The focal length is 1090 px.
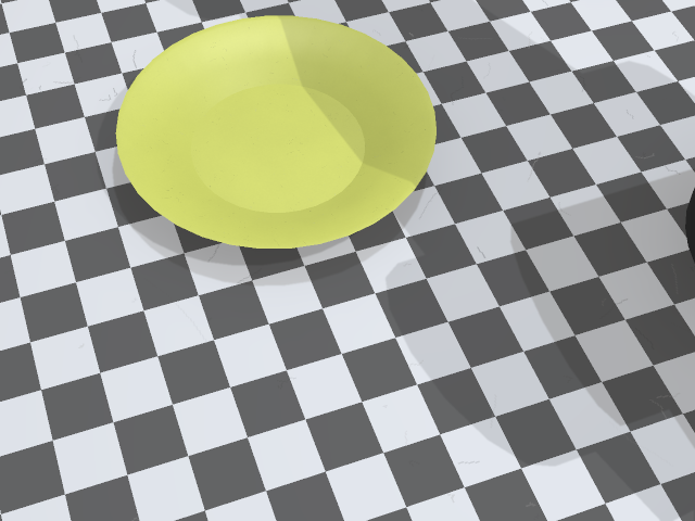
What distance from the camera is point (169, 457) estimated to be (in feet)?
1.350

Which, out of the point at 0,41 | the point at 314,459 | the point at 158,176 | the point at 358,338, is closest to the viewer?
the point at 314,459

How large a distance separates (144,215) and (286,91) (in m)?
0.095

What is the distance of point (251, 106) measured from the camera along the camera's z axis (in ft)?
1.693

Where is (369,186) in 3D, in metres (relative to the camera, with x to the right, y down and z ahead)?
(0.010, -0.033, 0.480)

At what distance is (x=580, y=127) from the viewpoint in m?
0.518

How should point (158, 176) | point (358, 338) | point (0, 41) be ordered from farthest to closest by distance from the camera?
point (0, 41) > point (158, 176) > point (358, 338)

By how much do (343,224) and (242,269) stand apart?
0.155 ft

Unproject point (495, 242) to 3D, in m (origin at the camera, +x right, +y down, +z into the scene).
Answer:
(0.065, -0.008, 0.476)

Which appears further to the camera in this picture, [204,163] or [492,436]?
[204,163]

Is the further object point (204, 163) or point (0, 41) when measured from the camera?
point (0, 41)

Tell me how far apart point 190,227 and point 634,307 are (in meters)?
0.188

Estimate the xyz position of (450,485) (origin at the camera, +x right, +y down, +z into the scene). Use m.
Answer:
(0.038, 0.084, 0.407)

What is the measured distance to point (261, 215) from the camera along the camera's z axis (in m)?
0.474

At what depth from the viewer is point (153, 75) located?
0.507m

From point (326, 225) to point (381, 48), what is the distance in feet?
0.352

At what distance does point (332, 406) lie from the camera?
1.397 feet

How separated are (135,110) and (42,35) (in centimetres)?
9.0

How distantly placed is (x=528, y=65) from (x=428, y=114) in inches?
3.08

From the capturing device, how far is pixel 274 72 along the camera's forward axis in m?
0.526

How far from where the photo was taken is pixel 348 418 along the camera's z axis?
42.3cm

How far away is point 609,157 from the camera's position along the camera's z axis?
1.663ft
